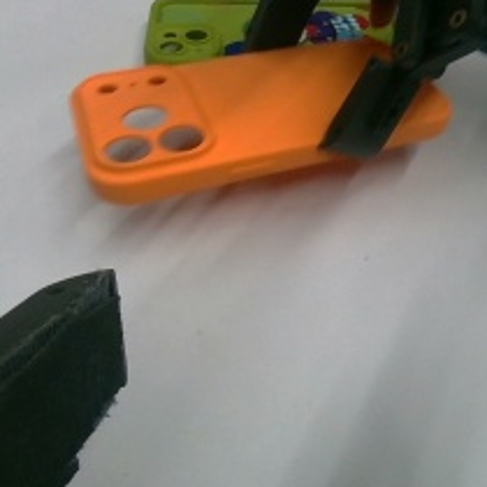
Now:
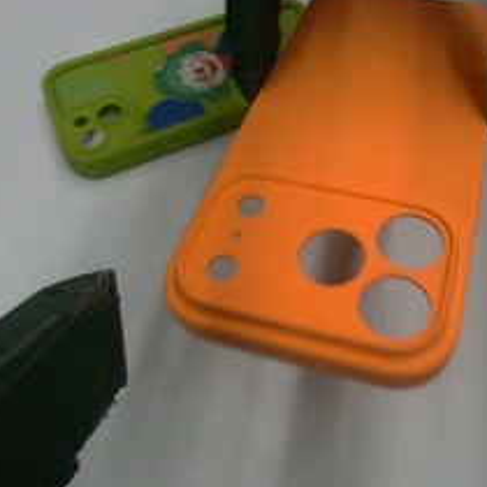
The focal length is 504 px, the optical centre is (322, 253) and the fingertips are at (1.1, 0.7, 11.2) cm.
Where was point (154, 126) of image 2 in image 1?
[227, 54]
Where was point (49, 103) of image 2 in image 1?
[152, 16]
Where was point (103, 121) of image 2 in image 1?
[188, 39]
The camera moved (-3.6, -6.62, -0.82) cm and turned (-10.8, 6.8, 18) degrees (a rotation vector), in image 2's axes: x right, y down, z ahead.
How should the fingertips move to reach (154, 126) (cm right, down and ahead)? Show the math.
Match in image 1: (227, 54)
Lens distortion: small
Without the rotation = (227, 54) rotated by (10.8, -6.8, -18) degrees = (70, -19)
Shift in y = -19 - 126 = -145 px
Pixels from centre = -19 - 253 = -272 px
Depth = (focal length * move down - pixels from centre * move ahead) / shift = (504 * (-6.62) - (-272) * (-0.82)) / (-145) = (-3336.48 - 223.04) / (-145) = -3559.52 / (-145) = 24.5 cm
Right of the camera = (x - centre x) * depth / focal length = (154 - 322) * 24.5 / 504 = -8.2 cm
Down from the camera = (y - centre y) * depth / focal length = (126 - 253) * 24.5 / 504 = -6.2 cm
Offset = (right, down, depth) - fingertips = (-8.2, -6.2, 24.5) - (1.1, 0.7, 11.2) = (-9.3, -6.9, 13.3) cm
Between the fingers? no
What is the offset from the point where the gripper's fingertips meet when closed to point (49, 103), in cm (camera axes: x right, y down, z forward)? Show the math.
Match in image 1: (152, 16)
Lens distortion: small
Without the rotation = (152, 16) rotated by (10.8, -6.8, -18) degrees = (-35, -42)
Shift in y = -42 - 103 = -145 px
Pixels from centre = -42 - 253 = -295 px
Depth = (focal length * move down - pixels from centre * move ahead) / shift = (504 * (-6.62) - (-295) * (-0.82)) / (-145) = (-3336.48 - 241.9) / (-145) = -3578.38 / (-145) = 24.7 cm
Right of the camera: about -13.5 cm
Down from the camera: about -7.5 cm
Offset = (right, down, depth) - fingertips = (-13.5, -7.5, 24.7) - (1.1, 0.7, 11.2) = (-14.6, -8.2, 13.5) cm
Between the fingers? no
